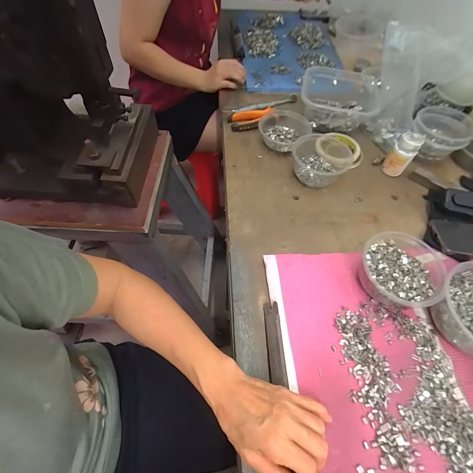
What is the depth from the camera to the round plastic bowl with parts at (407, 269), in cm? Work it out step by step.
Edge pixels: (358, 270), (446, 270)
Actual span across the view ≈ 13.6 cm
Span in pixels = 446 - 358 = 88 px
Focal length ≈ 260 px
Distance = focal length · actual span / span in pixels = 260 · 13.6 / 88 = 40.2 cm
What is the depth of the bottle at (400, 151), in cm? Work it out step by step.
Edge pixels: (416, 132), (388, 176)
Actual span across the view ≈ 10.8 cm
Span in pixels = √((416 - 388)² + (176 - 132)²) = 52 px
Distance = focal length · actual span / span in pixels = 260 · 10.8 / 52 = 54.0 cm
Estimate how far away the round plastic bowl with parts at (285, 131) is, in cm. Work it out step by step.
Edge pixels: (258, 129), (312, 129)
Actual span across the view ≈ 12.4 cm
Span in pixels = 312 - 258 = 54 px
Distance = focal length · actual span / span in pixels = 260 · 12.4 / 54 = 59.7 cm
